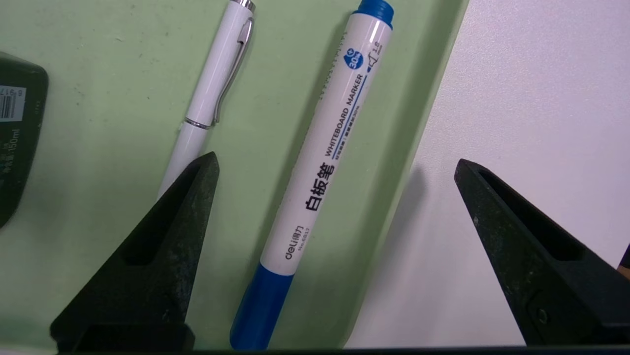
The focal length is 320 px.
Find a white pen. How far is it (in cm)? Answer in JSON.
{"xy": [208, 98], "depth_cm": 11.4}
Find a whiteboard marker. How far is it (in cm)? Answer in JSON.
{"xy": [319, 167], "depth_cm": 11.5}
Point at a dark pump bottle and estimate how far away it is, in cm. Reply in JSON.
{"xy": [19, 137], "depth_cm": 10.3}
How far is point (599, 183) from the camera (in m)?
0.154
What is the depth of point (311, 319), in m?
0.144
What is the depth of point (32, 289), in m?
0.123
